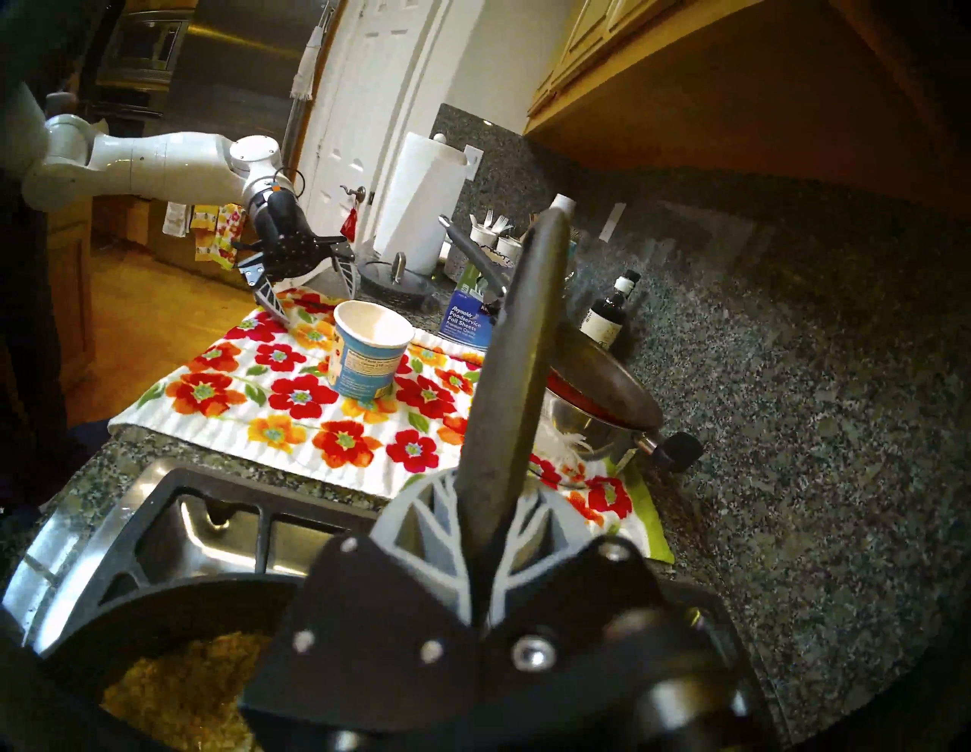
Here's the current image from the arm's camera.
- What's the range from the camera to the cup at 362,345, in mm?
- 363 millimetres
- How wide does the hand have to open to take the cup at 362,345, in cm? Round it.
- 7 centimetres
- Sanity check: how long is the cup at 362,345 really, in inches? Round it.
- 5 inches
